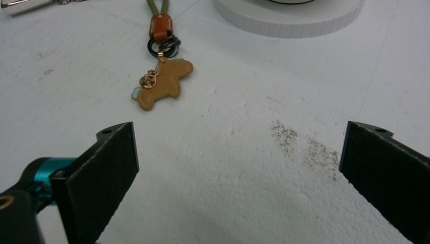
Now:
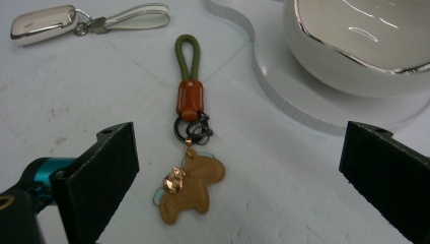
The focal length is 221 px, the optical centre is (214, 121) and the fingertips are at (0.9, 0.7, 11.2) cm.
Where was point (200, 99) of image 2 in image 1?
[169, 25]
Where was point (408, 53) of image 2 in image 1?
out of view
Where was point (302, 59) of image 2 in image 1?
out of view
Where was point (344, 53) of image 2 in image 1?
out of view
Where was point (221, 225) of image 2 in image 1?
[193, 105]
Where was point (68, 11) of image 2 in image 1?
out of view
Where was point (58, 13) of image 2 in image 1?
out of view
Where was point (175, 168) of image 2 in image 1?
[150, 70]
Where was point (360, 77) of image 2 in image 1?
out of view
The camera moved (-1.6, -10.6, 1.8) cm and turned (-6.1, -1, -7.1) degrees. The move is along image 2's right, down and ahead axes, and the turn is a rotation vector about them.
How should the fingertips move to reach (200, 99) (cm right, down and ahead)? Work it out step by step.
In image 1: (169, 25)
Lens distortion: small
Corrected for the turn = (169, 25) rotated by (6.1, 1, 7.1) degrees = (185, -9)
Shift in y = -9 - 99 = -108 px
Pixels from centre = -9 - 121 = -130 px
Depth = (focal length * move down - pixels from centre * move ahead) / shift = (221 * (-10.6) - (-130) * 1.8) / (-108) = (-2342.6 - (-234)) / (-108) = -2108.6 / (-108) = 19.5 cm
Right of the camera = (x - centre x) * depth / focal length = (200 - 214) * 19.5 / 221 = -1.2 cm
Down from the camera = (y - centre y) * depth / focal length = (99 - 121) * 19.5 / 221 = -1.9 cm
From the fingertips = (right, down, depth) - fingertips = (-1.2, -1.9, 19.5) - (0.9, 0.7, 11.2) = (-2.1, -2.6, 8.3) cm
Is that point where the fingertips would close? no
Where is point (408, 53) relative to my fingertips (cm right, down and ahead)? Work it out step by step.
In image 1: out of view, so can't triangulate
Estimated depth ~ 16.9 cm
Right of the camera = (x - centre x) * depth / focal length = (408 - 214) * 16.9 / 221 = 14.8 cm
Down from the camera = (y - centre y) * depth / focal length = (53 - 121) * 16.9 / 221 = -5.2 cm
From the fingertips = (right, down, depth) - fingertips = (14.8, -5.2, 16.9) - (0.9, 0.7, 11.2) = (13.9, -5.9, 5.7) cm
Is that point where the fingertips would close? no
